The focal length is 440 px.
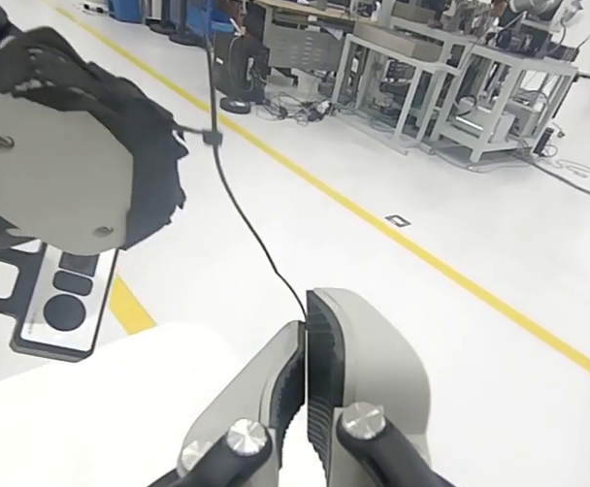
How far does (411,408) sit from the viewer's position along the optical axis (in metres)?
0.090

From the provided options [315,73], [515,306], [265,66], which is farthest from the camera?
[315,73]

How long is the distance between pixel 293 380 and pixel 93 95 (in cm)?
8.2

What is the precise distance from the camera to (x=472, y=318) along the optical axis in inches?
75.66

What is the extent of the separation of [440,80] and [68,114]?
3.936 meters

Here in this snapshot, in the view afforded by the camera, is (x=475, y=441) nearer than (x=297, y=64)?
Yes

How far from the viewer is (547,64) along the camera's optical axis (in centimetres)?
358.2

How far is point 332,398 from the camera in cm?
9.9

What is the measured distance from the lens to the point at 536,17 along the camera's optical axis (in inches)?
139.17

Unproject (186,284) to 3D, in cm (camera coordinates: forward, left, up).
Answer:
(171.4, 42.5, -18.0)

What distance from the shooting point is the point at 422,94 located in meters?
3.914

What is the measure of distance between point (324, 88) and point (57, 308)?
4.453 m

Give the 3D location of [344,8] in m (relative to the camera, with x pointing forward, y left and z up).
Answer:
(4.137, -0.433, 1.969)

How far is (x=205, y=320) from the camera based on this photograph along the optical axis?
1558mm

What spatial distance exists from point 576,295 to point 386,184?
1346 millimetres

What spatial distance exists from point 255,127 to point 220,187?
3.658 ft

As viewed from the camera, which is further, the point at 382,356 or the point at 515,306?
the point at 515,306

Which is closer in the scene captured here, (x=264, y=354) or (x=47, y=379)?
(x=264, y=354)

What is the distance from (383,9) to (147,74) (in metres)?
2.079

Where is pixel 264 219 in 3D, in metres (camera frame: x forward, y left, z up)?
(2.296, 0.154, 0.095)

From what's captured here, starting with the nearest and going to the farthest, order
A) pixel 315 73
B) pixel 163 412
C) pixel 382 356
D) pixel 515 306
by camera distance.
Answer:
pixel 382 356 → pixel 163 412 → pixel 515 306 → pixel 315 73

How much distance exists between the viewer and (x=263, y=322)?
1620 millimetres

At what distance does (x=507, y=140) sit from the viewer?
3966mm
